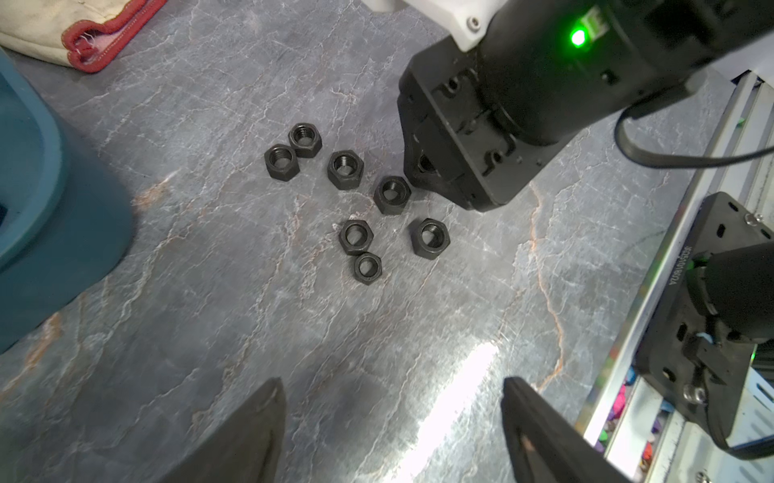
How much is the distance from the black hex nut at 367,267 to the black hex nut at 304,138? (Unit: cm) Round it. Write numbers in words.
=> Ten centimetres.
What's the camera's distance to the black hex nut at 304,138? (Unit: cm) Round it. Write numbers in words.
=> Twenty-one centimetres.
